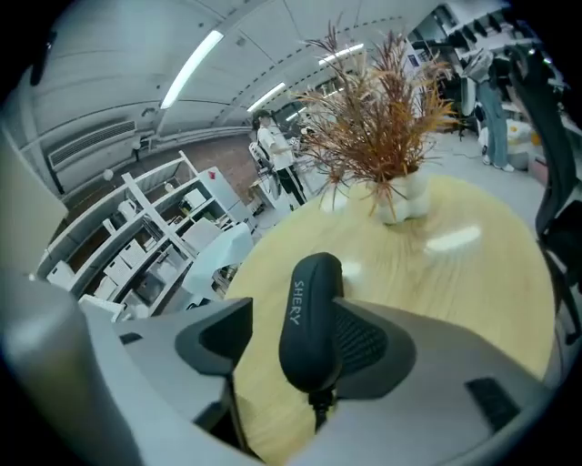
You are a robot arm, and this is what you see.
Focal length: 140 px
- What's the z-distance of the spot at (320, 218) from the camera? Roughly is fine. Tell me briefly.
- The spot at (320, 218) lies at roughly 14 inches from the camera.
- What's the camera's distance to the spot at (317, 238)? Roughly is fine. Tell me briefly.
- From the viewpoint of this photo, the spot at (317, 238) is 11 inches away.
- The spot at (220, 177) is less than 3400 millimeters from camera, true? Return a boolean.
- True
